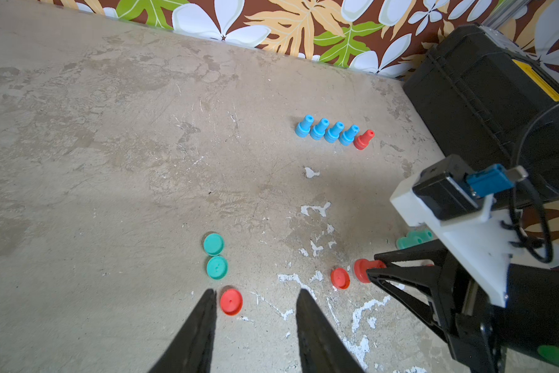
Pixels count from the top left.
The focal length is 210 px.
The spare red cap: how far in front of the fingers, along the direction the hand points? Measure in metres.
0.100 m

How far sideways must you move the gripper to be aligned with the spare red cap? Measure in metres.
0.032 m to the left

